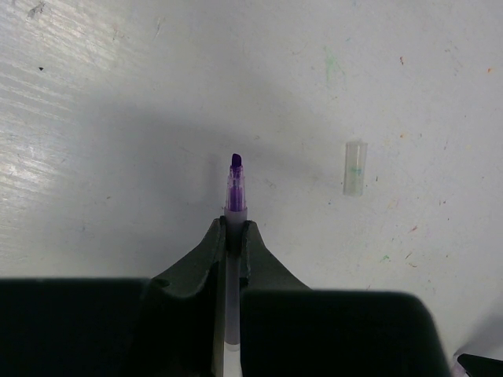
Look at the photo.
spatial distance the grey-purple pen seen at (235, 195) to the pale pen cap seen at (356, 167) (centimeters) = 12
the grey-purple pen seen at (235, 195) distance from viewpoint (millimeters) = 140
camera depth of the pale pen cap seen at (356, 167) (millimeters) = 228
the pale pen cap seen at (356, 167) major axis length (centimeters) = 4
